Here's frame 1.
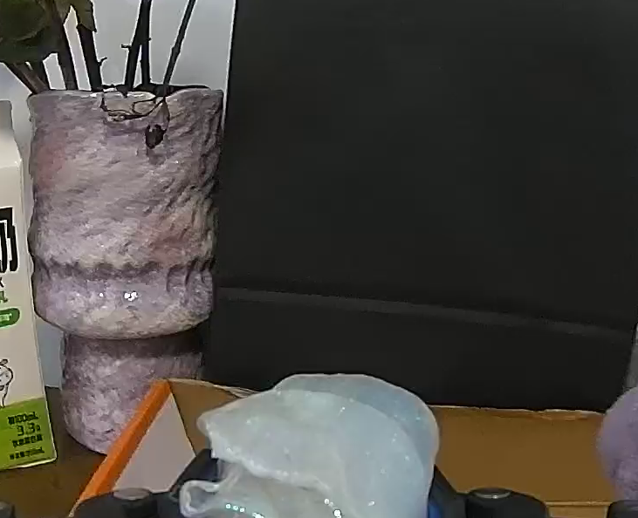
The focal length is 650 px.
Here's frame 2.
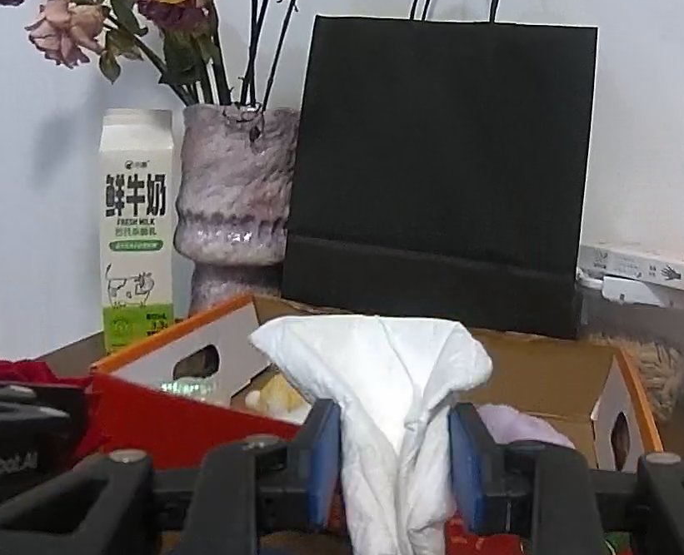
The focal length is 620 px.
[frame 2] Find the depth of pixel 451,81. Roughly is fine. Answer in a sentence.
The image puts pixel 451,81 at a depth of 49 centimetres.
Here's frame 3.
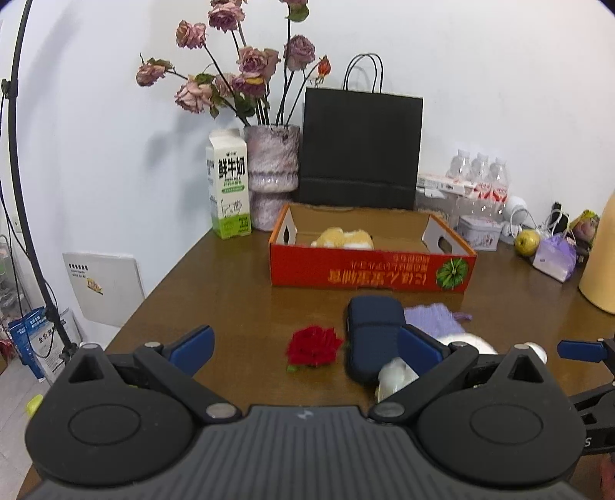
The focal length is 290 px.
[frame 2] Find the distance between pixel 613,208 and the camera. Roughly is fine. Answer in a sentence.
The distance from the camera to pixel 613,208 is 57 centimetres.
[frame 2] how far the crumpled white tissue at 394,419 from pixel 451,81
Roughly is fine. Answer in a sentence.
The distance from the crumpled white tissue at 394,419 to pixel 451,81 is 41 centimetres.
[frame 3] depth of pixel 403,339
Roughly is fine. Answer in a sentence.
Measured from the camera, pixel 403,339 is 13 centimetres away.
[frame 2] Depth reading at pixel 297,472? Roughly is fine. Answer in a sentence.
Along the camera's viewing axis, pixel 297,472 is 10 centimetres out.
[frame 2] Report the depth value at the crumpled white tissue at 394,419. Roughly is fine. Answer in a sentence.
Relative to the camera, the crumpled white tissue at 394,419 sits at a depth of 14 centimetres.
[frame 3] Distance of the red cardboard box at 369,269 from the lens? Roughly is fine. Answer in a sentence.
The distance between the lens and the red cardboard box at 369,269 is 42 centimetres.
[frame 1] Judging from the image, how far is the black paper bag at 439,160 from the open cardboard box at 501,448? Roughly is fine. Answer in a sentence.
The black paper bag at 439,160 and the open cardboard box at 501,448 sit about 18 centimetres from each other.
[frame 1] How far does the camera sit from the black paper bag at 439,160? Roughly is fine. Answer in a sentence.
The distance from the camera to the black paper bag at 439,160 is 36 centimetres.
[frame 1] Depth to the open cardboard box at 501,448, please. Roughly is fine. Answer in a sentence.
From the lens, the open cardboard box at 501,448 is about 38 centimetres away.
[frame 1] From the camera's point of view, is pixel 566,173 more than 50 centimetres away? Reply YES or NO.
NO.
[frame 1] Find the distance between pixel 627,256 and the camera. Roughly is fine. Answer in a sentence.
The camera sees pixel 627,256 at a depth of 35 centimetres.
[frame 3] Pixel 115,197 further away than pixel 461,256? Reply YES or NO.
YES.
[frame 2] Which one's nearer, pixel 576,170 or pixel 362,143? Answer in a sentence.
Comparing pixel 576,170 and pixel 362,143, the smaller distance from the camera belongs to pixel 576,170.
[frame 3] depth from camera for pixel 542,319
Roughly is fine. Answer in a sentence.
Along the camera's viewing axis, pixel 542,319 is 35 centimetres out.
